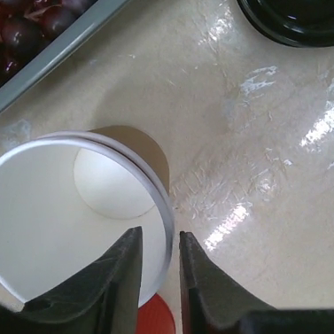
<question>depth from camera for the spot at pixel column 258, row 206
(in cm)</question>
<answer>24.4</answer>
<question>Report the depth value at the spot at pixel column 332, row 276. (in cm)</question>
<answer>25.2</answer>
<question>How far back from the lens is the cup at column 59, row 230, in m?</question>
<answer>0.194</answer>
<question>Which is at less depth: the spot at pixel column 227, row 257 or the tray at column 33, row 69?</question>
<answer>tray at column 33, row 69</answer>
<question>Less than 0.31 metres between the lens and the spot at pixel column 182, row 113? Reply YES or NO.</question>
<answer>YES</answer>
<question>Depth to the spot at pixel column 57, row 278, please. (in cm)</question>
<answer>17.3</answer>
